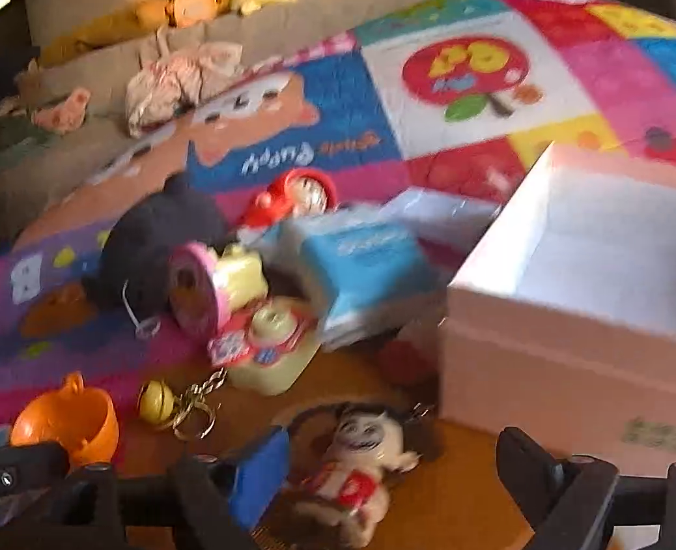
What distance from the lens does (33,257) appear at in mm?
395

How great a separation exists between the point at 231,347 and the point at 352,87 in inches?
13.97

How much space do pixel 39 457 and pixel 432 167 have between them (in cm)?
36.1

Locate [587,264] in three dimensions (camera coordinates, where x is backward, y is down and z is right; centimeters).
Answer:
(-28.9, -1.0, 16.2)

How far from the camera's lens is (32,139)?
1.382m

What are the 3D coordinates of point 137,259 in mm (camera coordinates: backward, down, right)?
(-273, -11, -120)

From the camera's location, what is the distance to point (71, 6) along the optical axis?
181.1cm

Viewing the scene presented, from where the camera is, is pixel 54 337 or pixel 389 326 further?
pixel 54 337

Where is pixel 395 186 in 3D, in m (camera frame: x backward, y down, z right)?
(-0.404, -0.075, 0.048)

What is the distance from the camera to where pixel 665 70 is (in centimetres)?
39.6

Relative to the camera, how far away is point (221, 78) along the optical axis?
1.128 meters

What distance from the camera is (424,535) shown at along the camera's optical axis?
156 mm

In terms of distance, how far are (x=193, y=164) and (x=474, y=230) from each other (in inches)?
10.82

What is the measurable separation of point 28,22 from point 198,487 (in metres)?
2.921

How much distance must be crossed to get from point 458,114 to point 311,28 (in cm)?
96.4

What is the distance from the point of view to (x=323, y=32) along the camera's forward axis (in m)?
1.209

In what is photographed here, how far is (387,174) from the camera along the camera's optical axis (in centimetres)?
41.3

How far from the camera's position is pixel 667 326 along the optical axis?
0.227 metres

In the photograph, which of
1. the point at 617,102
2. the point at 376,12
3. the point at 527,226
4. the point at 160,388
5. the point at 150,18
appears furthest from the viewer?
the point at 150,18

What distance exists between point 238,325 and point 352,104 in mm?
310

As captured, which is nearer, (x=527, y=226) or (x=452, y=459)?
(x=452, y=459)

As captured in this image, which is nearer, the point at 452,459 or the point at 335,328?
the point at 452,459

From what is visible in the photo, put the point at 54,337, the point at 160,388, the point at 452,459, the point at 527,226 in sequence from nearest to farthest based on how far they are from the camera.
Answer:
the point at 452,459 → the point at 160,388 → the point at 527,226 → the point at 54,337
